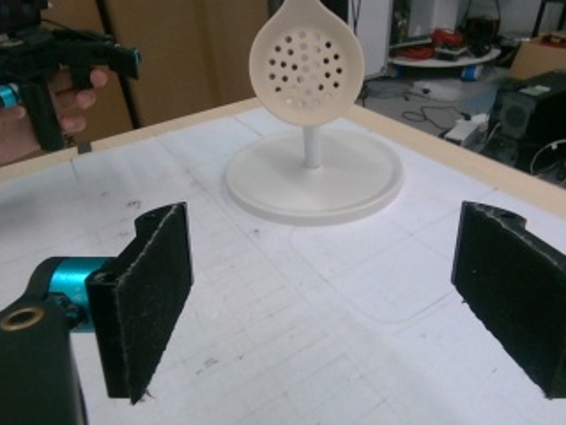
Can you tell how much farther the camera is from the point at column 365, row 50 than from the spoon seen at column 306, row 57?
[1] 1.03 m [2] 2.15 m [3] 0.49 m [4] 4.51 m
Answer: 2
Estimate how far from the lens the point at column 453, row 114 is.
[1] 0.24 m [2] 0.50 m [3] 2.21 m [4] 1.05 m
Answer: 3
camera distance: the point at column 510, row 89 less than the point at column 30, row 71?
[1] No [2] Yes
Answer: 1
